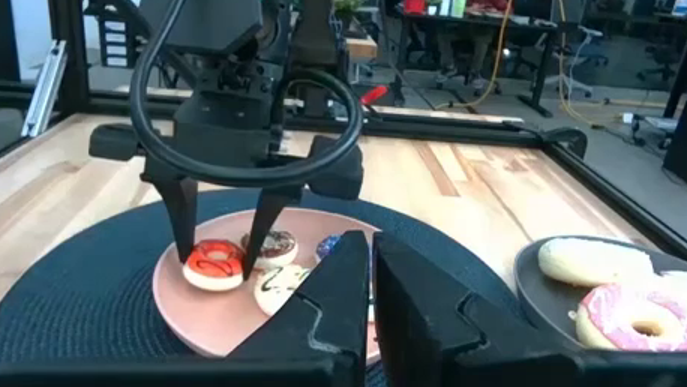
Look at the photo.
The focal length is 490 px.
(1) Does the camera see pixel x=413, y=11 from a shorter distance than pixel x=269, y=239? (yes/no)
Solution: No.
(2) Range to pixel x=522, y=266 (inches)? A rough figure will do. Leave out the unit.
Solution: 17
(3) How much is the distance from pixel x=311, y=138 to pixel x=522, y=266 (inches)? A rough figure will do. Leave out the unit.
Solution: 16
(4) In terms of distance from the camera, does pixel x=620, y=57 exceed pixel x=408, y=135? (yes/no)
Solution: Yes.
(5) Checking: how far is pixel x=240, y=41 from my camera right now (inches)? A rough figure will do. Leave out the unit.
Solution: 10
